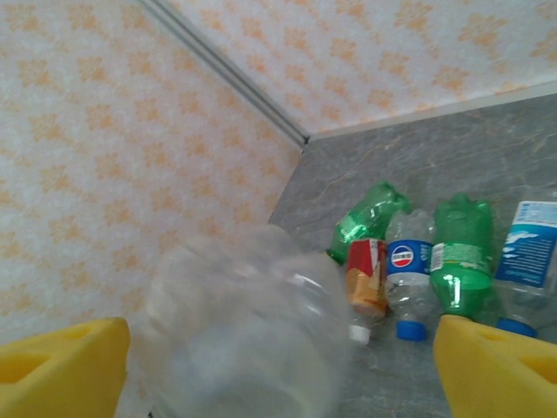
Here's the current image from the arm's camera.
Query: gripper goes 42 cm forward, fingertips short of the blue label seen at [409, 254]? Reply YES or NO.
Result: NO
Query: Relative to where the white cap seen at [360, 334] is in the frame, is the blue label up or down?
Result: up
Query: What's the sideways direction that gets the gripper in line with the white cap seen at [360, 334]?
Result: right
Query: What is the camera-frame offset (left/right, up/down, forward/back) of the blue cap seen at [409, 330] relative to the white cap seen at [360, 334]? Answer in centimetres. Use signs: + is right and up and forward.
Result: [4.5, 2.0, -4.1]
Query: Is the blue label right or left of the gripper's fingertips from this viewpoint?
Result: right
